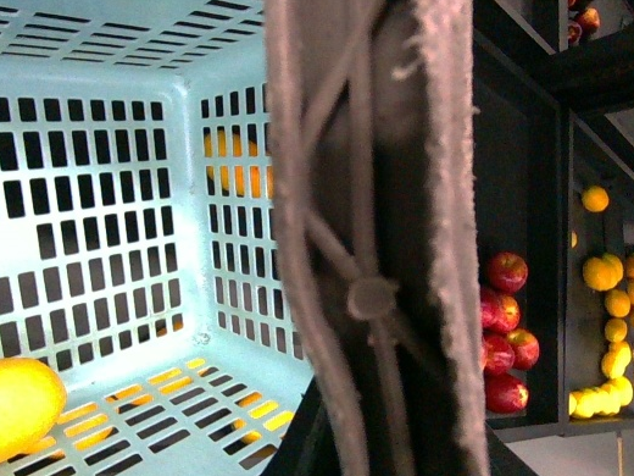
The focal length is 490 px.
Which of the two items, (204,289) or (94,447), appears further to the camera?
(204,289)

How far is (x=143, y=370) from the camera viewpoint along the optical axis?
328 millimetres

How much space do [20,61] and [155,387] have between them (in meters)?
0.204

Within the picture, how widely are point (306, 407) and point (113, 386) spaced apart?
28.4 cm

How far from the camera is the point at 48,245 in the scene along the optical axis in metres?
0.285

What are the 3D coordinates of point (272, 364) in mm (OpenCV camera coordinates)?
(-29, 83, 319)

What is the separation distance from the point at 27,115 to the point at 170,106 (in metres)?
0.085

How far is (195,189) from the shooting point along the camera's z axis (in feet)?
1.105

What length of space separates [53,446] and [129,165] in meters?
0.167

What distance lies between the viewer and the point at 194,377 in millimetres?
325

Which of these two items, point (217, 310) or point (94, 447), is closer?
point (94, 447)

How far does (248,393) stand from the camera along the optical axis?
305mm

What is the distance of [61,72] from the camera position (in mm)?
271

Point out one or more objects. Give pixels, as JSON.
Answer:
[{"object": "brown-grey handle", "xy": [370, 243]}]

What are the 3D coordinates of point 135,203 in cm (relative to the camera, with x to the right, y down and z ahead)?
(-11.9, -2.3, 31.9)

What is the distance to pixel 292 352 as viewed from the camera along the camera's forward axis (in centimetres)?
30.6

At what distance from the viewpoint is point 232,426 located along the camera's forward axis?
274 mm
